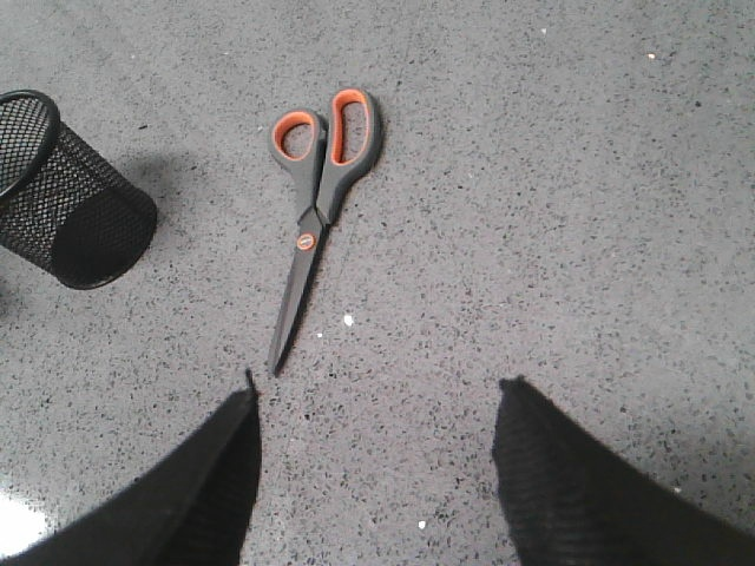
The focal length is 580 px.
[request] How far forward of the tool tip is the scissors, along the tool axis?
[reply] 25.8cm.
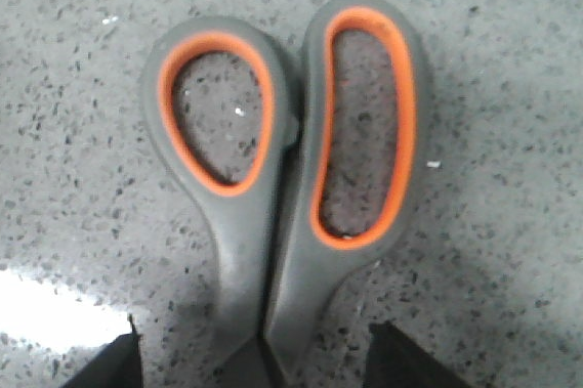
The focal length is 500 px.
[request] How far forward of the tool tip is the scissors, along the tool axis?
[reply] 2.2cm.
